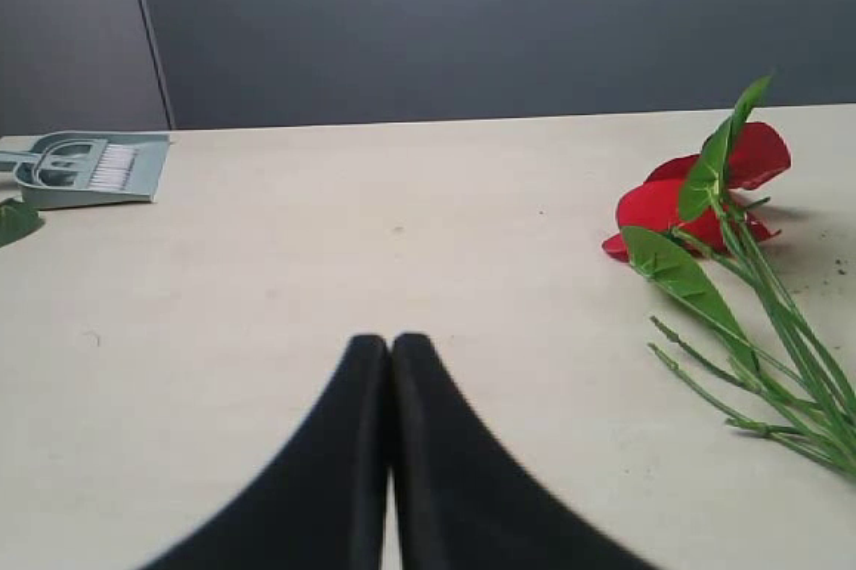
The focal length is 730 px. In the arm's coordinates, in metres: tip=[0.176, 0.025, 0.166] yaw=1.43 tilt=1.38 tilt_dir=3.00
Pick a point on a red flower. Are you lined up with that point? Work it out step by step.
Red flower: pixel (759, 158)
Spot straight below the gripper: below the picture
Gap right in the picture ~ 0.238 m
Gap up in the picture ~ 0.328 m
Picture right, in the arm's axes = (cos(yaw), sin(yaw)) = (cos(1.43), sin(1.43)) = (0.140, 0.990)
Picture up, in the arm's axes = (-sin(yaw), cos(yaw)) = (-0.990, 0.140)
Move = gap right * picture right + gap up * picture up = 0.238 * (0.140, 0.990) + 0.328 * (-0.990, 0.140) = (-0.291, 0.282) m
Goal = tip + move = (0.176, 0.025) + (-0.291, 0.282) = (-0.115, 0.307) m
Distance to move = sqrt((-0.291)**2 + 0.282**2) = 0.405 m
Lined up (within 0.02 m)? 0.405 >= 0.02, so no
